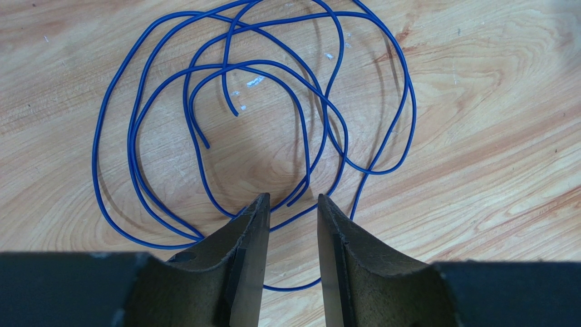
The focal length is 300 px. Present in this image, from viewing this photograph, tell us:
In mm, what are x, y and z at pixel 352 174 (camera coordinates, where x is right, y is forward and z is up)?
(32, 163, -5)

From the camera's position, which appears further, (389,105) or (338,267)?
(389,105)

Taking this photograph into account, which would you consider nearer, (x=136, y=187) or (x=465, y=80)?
(x=136, y=187)

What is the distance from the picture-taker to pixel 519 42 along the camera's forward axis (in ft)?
0.54

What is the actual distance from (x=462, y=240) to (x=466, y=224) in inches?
0.47

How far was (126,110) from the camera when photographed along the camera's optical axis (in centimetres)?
13.0

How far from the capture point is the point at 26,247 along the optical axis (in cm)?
13.6

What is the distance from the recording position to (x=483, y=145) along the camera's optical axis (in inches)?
7.00

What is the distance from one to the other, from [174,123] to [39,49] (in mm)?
58

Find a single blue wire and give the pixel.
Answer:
(259,62)

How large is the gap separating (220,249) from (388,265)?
0.04 m

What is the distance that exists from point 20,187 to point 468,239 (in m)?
0.25

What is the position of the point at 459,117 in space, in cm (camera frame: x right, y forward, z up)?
(9.5, 16.9, 2.8)

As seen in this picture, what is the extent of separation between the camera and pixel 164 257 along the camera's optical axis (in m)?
0.15

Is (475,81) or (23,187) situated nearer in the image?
(23,187)

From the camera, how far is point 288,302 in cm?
17.6

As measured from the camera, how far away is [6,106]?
0.395ft

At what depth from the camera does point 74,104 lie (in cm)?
12.6
